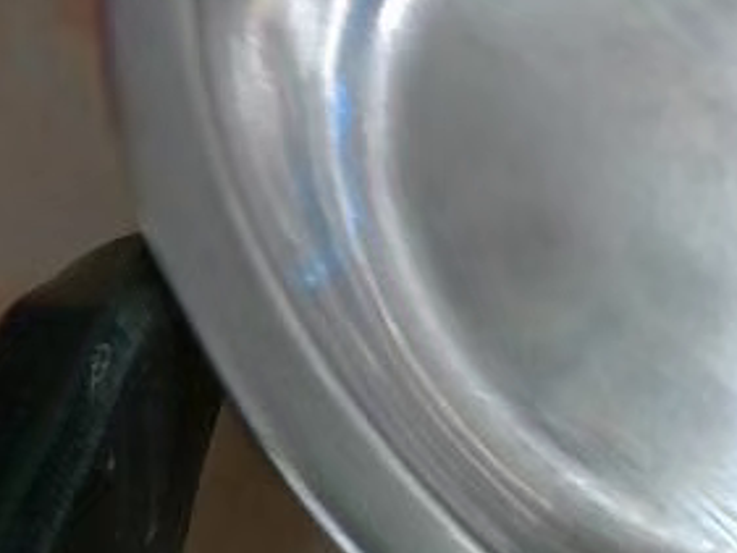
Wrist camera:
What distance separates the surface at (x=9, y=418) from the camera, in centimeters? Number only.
6.8
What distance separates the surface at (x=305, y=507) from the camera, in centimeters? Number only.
7.8
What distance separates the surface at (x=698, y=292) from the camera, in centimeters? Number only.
14.3
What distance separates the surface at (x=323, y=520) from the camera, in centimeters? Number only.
7.8
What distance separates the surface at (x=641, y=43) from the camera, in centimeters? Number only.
15.7
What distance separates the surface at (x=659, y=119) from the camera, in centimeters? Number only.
15.3
